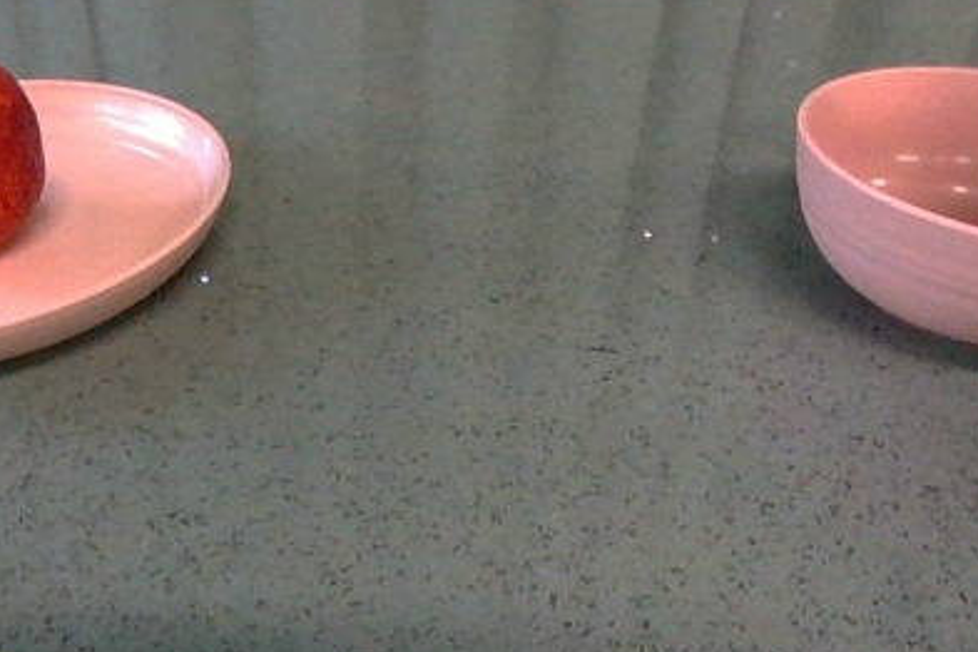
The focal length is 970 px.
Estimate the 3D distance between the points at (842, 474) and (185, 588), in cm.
18.1
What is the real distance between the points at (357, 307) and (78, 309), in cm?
9.4
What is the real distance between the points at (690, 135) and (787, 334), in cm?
16.1
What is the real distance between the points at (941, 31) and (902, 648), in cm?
47.6
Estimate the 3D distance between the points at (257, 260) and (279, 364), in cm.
6.6
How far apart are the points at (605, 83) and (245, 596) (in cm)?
36.4
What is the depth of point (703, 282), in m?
0.350
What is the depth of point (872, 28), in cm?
57.7
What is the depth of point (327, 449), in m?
0.279
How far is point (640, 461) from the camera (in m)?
0.274
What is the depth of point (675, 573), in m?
0.241
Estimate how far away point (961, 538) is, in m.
0.250
